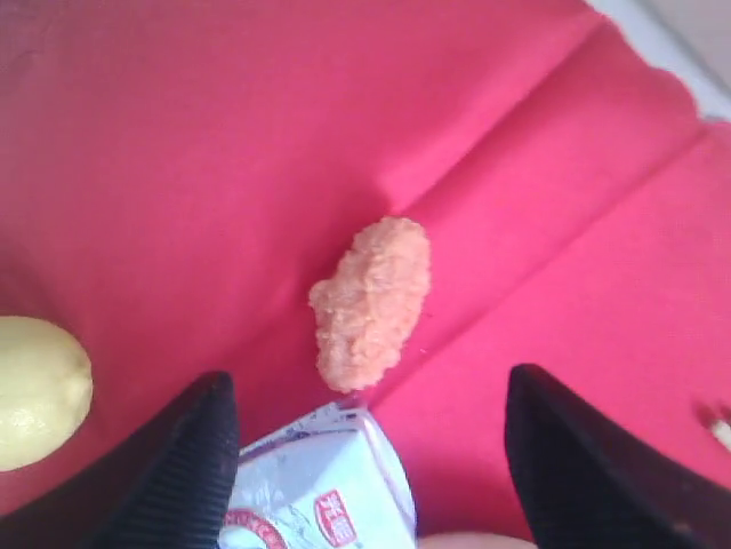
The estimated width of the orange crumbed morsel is 4.2 cm.
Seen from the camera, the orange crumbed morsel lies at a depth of 21.4 cm.
